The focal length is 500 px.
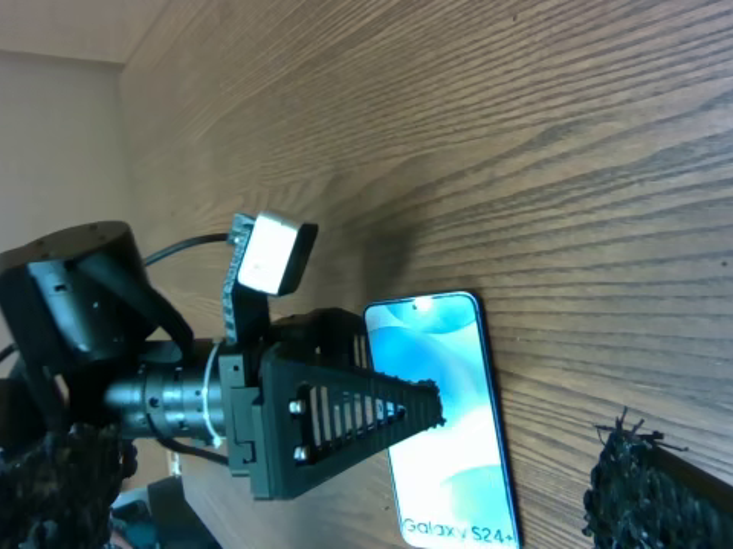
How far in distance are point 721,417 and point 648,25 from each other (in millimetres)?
157

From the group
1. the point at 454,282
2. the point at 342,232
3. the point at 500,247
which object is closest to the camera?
the point at 500,247

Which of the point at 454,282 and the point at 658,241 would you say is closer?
the point at 658,241

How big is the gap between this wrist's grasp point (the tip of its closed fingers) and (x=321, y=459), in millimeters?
133

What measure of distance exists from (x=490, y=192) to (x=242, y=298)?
0.14 m

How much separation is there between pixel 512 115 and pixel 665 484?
208 mm

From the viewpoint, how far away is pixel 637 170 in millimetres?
205

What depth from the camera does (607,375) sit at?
230 millimetres

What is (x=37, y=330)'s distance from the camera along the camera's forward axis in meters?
0.24

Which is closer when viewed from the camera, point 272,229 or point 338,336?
point 272,229

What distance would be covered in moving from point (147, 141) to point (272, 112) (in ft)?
1.45

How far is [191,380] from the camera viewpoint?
0.26m

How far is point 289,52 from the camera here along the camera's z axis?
406mm

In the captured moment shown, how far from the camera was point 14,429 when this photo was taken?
244 mm

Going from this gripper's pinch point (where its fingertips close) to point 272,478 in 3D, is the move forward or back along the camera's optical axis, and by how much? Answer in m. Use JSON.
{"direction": "forward", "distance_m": 0.119}

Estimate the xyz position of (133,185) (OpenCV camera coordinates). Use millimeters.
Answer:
(-430, -165, 905)

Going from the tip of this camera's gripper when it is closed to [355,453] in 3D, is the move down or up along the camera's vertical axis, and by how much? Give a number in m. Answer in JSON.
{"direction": "down", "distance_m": 0.046}

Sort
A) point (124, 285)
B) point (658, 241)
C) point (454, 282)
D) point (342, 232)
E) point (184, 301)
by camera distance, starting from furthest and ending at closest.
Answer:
point (184, 301) → point (342, 232) → point (454, 282) → point (124, 285) → point (658, 241)

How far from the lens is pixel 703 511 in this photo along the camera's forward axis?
6.7 centimetres

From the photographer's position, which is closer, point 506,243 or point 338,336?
point 506,243

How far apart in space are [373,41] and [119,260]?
0.21 metres

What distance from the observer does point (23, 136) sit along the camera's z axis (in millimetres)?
806

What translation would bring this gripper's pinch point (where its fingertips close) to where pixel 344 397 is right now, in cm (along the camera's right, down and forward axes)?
(-0.9, 2.2, 13.1)

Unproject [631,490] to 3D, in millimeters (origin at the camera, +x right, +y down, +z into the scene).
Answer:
(45, 37, 84)

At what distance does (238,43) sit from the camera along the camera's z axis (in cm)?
47.5

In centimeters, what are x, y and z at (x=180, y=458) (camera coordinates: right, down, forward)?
(-35.6, 35.3, 94.4)

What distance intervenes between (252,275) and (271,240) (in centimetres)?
2.0
